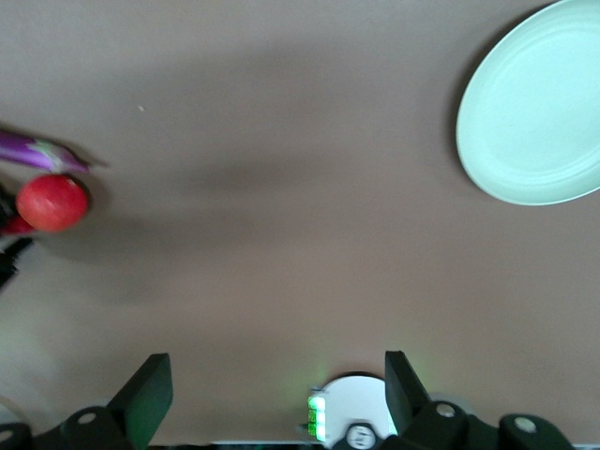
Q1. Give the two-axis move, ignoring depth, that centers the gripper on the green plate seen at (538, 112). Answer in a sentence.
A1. Aligning the claw with the green plate seen at (538, 112) in the gripper's own frame takes 28.5 cm right and 16.0 cm up.

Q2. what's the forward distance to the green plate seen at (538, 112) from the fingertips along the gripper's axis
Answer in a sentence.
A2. To be level with the green plate seen at (538, 112), the gripper must still advance 26.7 cm.

